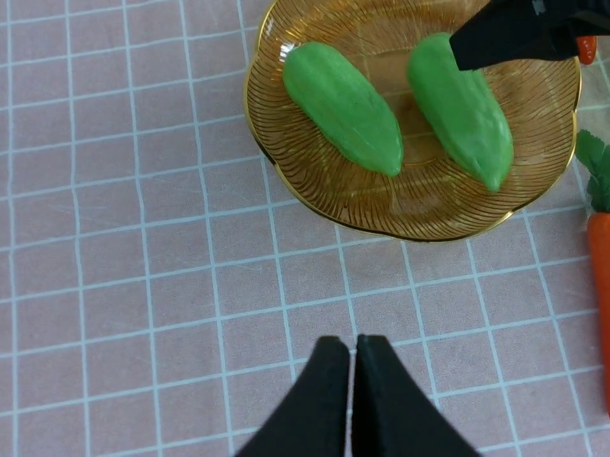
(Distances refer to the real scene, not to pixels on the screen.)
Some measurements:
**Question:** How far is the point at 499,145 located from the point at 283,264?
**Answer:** 176 millimeters

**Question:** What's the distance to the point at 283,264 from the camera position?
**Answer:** 422 millimeters

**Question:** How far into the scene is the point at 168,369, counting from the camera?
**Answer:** 404 millimeters

